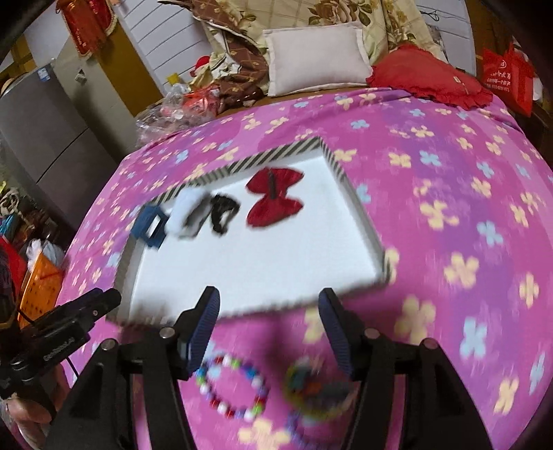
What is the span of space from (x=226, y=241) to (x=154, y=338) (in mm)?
194

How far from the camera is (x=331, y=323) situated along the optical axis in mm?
93

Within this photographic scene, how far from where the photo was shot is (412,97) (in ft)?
1.14

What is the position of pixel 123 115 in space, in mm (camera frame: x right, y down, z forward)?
(-1063, -894, 1103)

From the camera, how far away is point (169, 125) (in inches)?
30.21

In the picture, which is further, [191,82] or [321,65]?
[191,82]

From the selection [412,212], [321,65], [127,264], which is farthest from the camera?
[321,65]

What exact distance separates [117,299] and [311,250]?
205 mm

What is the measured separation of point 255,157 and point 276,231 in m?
0.12

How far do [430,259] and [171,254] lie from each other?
1.047 feet

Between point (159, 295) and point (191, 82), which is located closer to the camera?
point (159, 295)

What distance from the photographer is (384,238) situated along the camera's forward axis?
19.2 centimetres

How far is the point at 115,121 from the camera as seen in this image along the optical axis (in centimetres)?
114.6

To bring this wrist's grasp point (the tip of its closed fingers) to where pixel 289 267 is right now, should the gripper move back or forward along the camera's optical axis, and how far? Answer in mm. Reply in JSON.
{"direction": "forward", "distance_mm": 81}

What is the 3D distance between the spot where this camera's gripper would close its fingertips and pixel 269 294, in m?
0.07

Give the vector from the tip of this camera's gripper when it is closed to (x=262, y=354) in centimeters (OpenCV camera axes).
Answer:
(-0.5, 6.8, 3.8)

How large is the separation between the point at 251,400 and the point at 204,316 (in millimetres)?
118

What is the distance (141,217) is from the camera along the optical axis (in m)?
0.29

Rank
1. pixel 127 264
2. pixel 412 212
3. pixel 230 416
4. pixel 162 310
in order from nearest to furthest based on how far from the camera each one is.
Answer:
1. pixel 230 416
2. pixel 412 212
3. pixel 162 310
4. pixel 127 264

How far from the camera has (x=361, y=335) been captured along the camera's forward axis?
7.3cm

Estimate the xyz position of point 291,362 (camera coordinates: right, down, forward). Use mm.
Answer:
(21, 105, 155)

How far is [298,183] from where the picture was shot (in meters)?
0.28

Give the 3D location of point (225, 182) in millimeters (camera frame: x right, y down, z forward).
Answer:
(-66, -86, 325)

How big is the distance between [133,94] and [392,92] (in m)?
1.41

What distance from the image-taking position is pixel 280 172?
0.28 metres

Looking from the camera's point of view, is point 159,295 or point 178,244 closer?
point 159,295

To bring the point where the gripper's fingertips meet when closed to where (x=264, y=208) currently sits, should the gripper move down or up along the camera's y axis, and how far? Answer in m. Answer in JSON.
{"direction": "up", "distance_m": 0.070}
